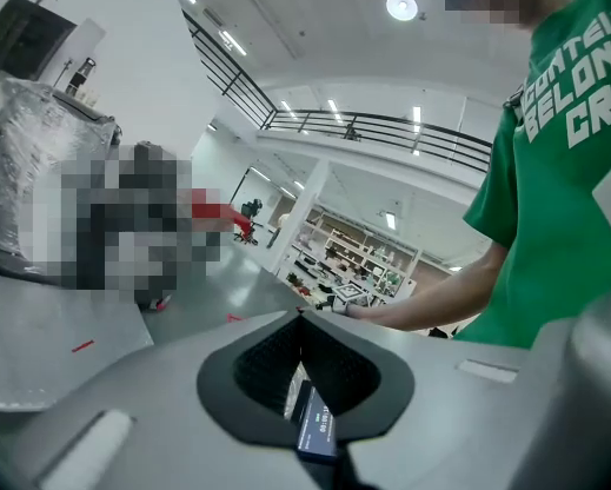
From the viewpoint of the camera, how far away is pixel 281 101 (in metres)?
6.394

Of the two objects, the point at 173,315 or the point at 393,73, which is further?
the point at 393,73

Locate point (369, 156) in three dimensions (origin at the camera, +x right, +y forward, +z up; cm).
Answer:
(106.9, 262.9, 146.0)

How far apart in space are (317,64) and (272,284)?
5.997 m

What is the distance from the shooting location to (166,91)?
132.5 centimetres

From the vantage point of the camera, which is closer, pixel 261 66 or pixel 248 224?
pixel 248 224

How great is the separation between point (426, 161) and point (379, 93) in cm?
420.8

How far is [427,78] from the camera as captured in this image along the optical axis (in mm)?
2256

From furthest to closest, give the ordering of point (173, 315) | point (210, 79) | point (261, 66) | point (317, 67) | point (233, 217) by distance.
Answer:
point (261, 66) > point (317, 67) > point (210, 79) > point (233, 217) > point (173, 315)

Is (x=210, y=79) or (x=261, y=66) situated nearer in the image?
(x=210, y=79)

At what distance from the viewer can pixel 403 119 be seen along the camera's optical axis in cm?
255.6

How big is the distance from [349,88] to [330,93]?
870mm

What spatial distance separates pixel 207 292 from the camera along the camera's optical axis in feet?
5.578

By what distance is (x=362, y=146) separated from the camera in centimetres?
263.4

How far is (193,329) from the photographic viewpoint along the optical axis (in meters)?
1.168

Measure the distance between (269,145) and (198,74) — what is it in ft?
8.088

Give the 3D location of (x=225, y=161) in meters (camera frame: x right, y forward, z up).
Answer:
(-2.556, 4.949, 2.592)

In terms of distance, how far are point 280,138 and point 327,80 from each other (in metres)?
2.232

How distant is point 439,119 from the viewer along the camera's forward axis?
3873 mm

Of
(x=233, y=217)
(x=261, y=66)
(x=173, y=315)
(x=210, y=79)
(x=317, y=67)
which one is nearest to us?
(x=173, y=315)

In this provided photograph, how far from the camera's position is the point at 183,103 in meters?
1.566

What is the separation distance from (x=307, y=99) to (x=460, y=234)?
7371 mm

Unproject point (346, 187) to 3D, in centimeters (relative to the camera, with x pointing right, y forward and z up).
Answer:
(115.2, 468.1, 157.3)
